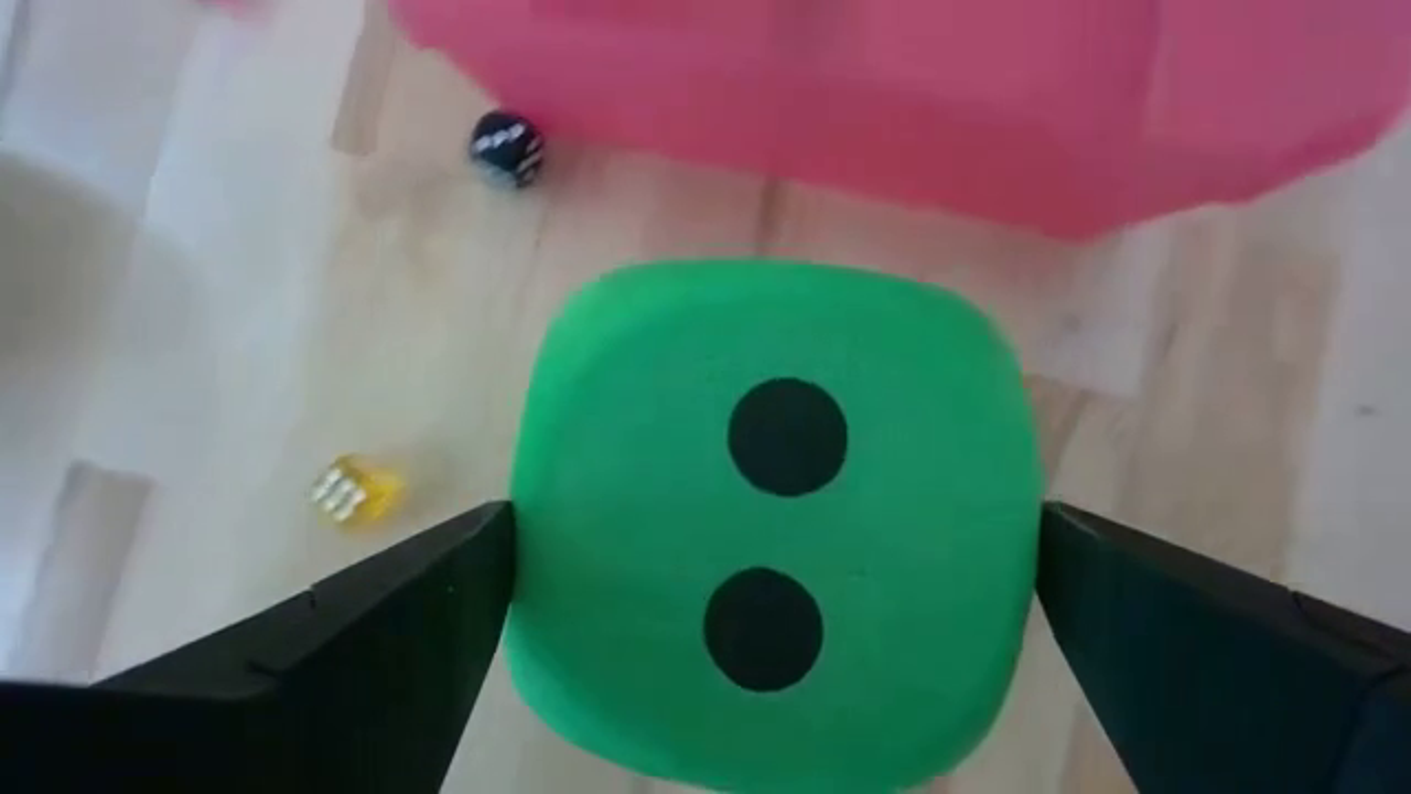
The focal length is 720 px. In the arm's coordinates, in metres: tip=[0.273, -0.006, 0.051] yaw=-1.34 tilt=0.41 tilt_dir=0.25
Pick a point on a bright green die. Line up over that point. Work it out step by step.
Bright green die: at (777, 492)
Where the gripper would land: (777, 527)
Gap right in the image ~ -0.001 m
Gap up in the image ~ 0.005 m
Image right, in the arm's axes = (cos(yaw), sin(yaw)) = (cos(-1.34), sin(-1.34)) = (0.229, -0.973)
Image up, in the arm's axes = (-sin(yaw), cos(yaw)) = (0.973, 0.229)
Move = gap right * image right + gap up * image up = -0.001 * (0.229, -0.973) + 0.005 * (0.973, 0.229) = (0.005, 0.002) m
Target = tip + move = (0.273, -0.006) + (0.005, 0.002) = (0.278, -0.004) m
Distance to move = sqrt(0.005**2 + 0.002**2) = 0.005 m
Lined up already (within 0.02 m)? 0.005 < 0.02, so yes
